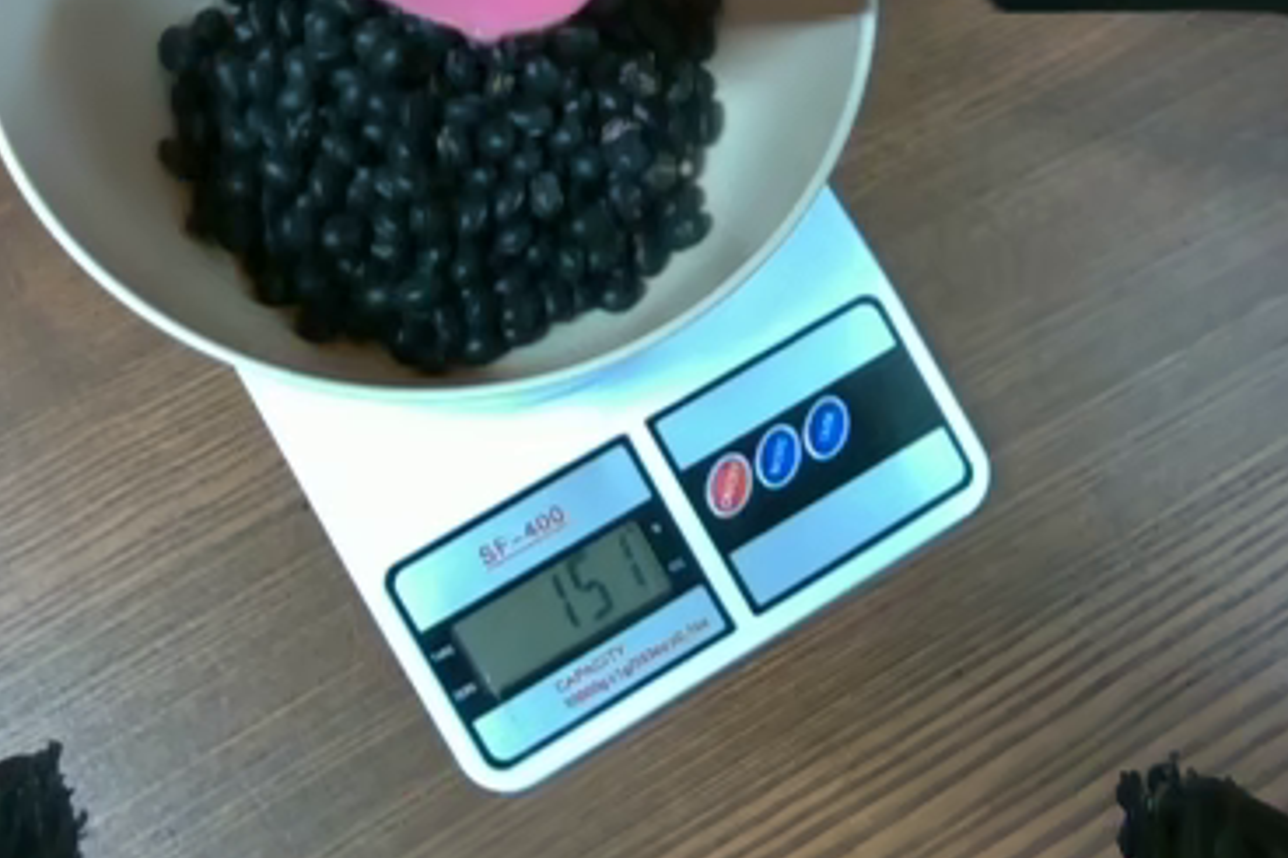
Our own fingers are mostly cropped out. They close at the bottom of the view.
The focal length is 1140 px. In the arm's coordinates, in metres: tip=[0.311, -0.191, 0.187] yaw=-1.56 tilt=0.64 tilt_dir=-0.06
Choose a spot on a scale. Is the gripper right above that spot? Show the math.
Scale: pixel (663, 541)
Where the gripper would land: (584, 702)
Error right in the image ≈ 0.019 m
Error up in the image ≈ 0.039 m
Image right, in the arm's axes = (cos(yaw), sin(yaw)) = (cos(-1.56), sin(-1.56)) = (0.011, -1.000)
Image up, in the arm's axes = (-sin(yaw), cos(yaw)) = (1.000, 0.011)
Move = error right × image right + error up × image up = 0.019 × (0.011, -1.000) + 0.039 × (1.000, 0.011) = (0.039, -0.019) m
Goal = tip + move = (0.311, -0.191) + (0.039, -0.019) = (0.350, -0.210) m
Length of the move = √(0.039² + (-0.019)²) = 0.043 m
Lined up (within 0.02 m)? 0.043 ≥ 0.02, so no
